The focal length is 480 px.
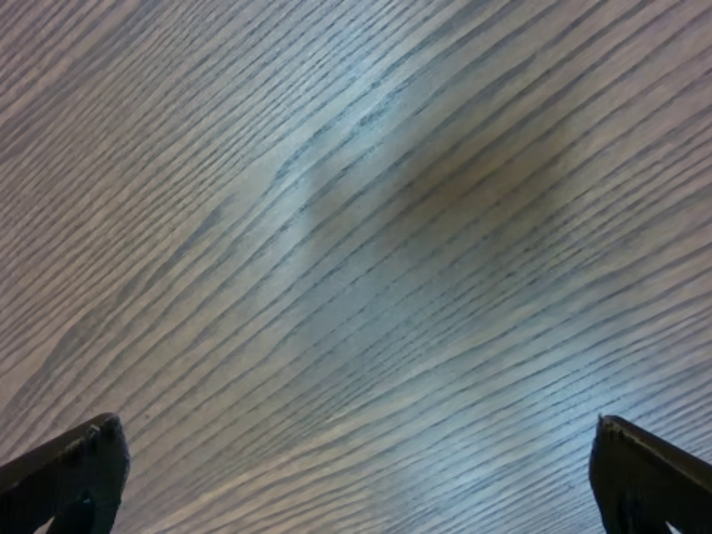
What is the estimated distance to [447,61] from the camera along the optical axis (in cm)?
19.7

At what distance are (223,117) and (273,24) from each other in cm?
4.5

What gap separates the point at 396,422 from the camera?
0.248 metres

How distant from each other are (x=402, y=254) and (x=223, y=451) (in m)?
0.151

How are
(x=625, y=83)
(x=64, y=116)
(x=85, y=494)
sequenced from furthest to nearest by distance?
(x=64, y=116) → (x=625, y=83) → (x=85, y=494)

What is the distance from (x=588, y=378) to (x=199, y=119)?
0.218 metres

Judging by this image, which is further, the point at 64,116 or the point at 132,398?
the point at 132,398

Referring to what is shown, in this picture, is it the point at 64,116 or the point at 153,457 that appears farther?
the point at 153,457

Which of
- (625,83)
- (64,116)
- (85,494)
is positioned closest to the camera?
(85,494)

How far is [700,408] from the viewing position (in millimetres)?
227

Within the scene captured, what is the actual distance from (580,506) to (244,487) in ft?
0.597

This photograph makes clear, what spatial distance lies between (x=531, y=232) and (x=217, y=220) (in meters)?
0.145

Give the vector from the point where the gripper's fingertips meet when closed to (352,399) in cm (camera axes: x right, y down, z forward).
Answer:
(-0.2, 3.4, 15.3)

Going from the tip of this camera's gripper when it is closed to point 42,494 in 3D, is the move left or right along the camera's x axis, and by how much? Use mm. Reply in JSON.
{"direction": "left", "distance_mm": 46}

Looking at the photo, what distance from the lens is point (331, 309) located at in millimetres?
235

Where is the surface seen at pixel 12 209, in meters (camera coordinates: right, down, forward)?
(-0.173, -0.029, 0.240)

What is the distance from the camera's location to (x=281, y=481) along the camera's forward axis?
0.878 feet

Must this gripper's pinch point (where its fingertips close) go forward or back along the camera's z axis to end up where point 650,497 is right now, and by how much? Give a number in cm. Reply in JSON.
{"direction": "back", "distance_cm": 1.8}

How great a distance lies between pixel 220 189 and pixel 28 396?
0.172 metres

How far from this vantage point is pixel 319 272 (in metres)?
0.230

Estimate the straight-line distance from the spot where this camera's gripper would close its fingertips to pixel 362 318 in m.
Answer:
0.139

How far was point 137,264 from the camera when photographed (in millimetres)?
241

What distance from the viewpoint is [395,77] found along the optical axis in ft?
0.661

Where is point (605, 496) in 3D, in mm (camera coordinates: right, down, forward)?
(47, 43, 89)

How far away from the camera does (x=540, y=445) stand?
0.242 m

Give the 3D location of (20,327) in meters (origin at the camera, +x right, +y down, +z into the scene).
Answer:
(-0.183, 0.033, 0.260)
